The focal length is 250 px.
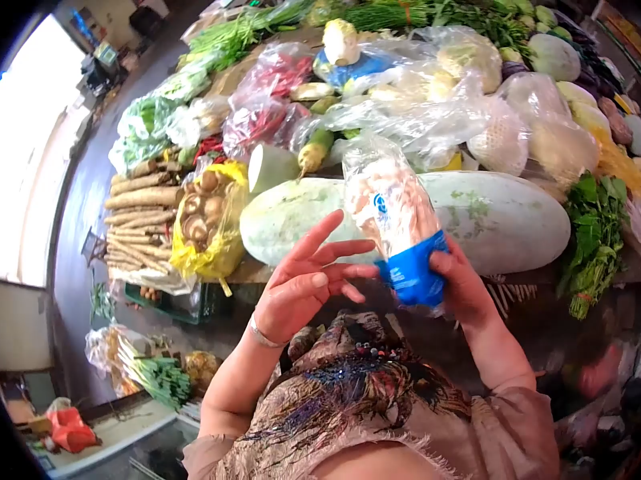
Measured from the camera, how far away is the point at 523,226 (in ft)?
1.018

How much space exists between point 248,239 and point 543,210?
0.586m

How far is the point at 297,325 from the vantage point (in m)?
0.283

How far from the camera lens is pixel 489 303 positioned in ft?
0.830

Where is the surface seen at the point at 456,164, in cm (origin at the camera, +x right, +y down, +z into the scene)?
(28.3, -16.1, 44.3)

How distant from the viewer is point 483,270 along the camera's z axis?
348 millimetres

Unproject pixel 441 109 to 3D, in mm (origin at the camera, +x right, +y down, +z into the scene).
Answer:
(187, -208, 315)

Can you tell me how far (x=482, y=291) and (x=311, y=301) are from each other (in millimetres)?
212

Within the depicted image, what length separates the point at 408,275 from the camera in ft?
0.783

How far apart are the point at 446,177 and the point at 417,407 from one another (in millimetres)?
349

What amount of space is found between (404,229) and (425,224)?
2.3 cm

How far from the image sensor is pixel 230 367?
0.934 feet

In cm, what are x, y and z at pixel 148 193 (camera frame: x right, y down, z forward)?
(-55.6, -14.7, 64.3)

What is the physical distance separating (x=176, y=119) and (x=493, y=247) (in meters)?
0.985

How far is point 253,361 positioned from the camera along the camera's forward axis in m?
0.277

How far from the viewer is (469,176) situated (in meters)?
0.354

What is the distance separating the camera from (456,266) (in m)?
0.237

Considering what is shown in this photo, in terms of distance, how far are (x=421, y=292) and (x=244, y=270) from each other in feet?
1.684
